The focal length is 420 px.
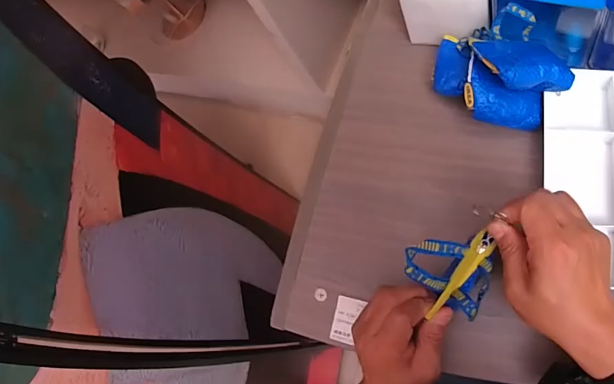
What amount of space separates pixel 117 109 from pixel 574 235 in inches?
23.19

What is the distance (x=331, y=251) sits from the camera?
0.464 m

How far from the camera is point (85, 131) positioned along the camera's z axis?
49.3 cm

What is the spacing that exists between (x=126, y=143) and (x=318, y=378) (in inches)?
24.04

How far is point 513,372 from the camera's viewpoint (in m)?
0.347

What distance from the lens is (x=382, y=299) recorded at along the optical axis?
356 millimetres

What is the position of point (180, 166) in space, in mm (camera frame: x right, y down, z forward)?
(-218, -37, 698)

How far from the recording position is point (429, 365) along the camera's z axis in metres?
0.329

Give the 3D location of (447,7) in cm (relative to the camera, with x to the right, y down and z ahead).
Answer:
(14.6, -20.2, 41.1)

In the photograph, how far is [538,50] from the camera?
348 millimetres

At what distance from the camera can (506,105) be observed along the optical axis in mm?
377

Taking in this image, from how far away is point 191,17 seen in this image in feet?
4.625

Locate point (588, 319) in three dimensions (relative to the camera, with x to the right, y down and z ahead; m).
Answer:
(0.194, 0.100, 0.245)

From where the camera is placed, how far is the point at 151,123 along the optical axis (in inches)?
25.49
